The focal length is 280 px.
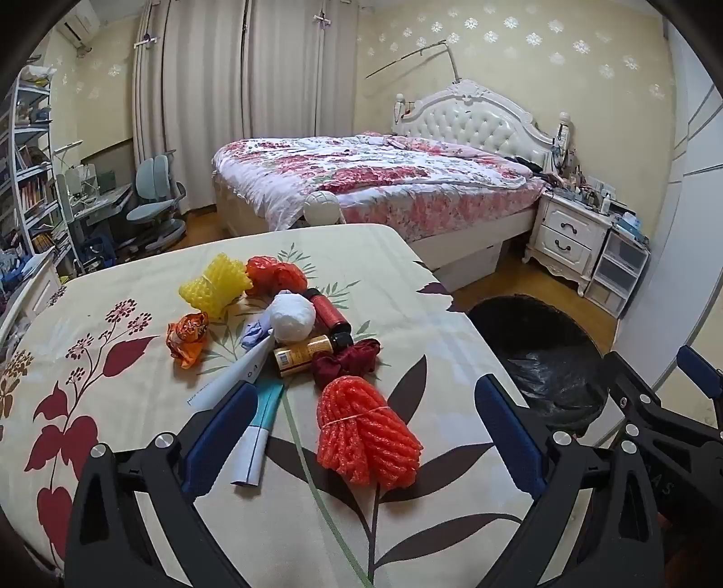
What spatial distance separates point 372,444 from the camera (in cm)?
15.0

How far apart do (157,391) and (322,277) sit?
9.57 inches

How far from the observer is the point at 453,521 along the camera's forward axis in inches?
5.38

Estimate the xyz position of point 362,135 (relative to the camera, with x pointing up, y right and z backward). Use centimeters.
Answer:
(160.1, -0.8, -229.3)

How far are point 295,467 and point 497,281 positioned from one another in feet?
5.616

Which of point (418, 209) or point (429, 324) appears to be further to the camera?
point (418, 209)

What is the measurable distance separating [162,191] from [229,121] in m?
1.002

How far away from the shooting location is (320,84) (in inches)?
96.15

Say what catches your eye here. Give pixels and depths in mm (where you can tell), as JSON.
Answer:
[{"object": "bin", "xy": [542, 362], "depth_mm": 446}, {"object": "white paper ball", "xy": [293, 317], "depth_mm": 222}, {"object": "orange wrapper", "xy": [189, 337], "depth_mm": 216}, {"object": "dark red scrunchie", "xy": [345, 359], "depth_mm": 228}, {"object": "yellow foam net", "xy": [216, 285]}, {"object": "white tube", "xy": [235, 375]}]

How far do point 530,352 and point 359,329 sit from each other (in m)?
0.392

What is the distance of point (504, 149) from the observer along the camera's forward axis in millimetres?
1871

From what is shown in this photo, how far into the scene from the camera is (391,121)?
2807 millimetres

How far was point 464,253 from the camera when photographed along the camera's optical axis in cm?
128.4

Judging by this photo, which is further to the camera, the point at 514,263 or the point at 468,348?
the point at 514,263

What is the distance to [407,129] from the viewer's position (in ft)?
8.548

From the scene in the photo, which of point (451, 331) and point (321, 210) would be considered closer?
point (451, 331)

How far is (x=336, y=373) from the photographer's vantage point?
220 mm

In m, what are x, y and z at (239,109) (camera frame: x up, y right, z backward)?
(2.004, -1.277, -2.133)
